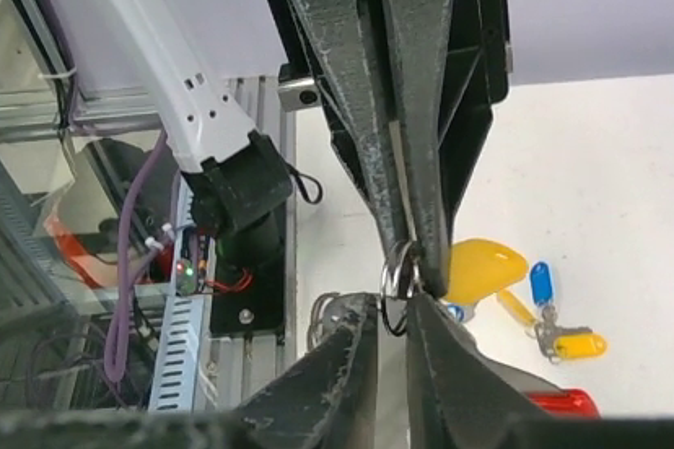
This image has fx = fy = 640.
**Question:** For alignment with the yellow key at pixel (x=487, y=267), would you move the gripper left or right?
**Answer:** Going by the photo, right.

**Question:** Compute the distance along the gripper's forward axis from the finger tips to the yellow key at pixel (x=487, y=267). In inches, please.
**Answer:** Still 0.9 inches.

